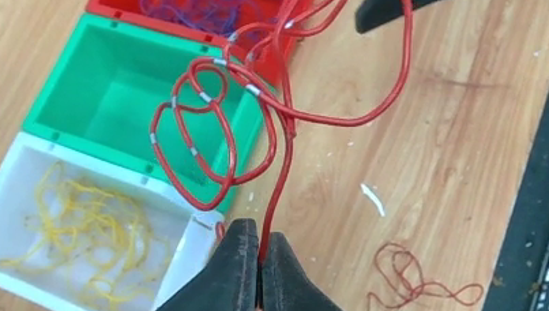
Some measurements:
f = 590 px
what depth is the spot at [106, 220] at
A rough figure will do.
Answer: Roughly 53 centimetres
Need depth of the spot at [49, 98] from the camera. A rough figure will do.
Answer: Roughly 50 centimetres
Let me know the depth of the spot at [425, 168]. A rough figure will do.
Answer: Roughly 51 centimetres
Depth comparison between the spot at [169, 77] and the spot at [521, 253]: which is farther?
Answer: The spot at [169, 77]
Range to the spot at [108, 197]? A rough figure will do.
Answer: Roughly 53 centimetres
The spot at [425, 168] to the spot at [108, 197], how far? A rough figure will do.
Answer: Roughly 28 centimetres
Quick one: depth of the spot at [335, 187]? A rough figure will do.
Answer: Roughly 52 centimetres
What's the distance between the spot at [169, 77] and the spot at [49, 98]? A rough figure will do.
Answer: Roughly 11 centimetres
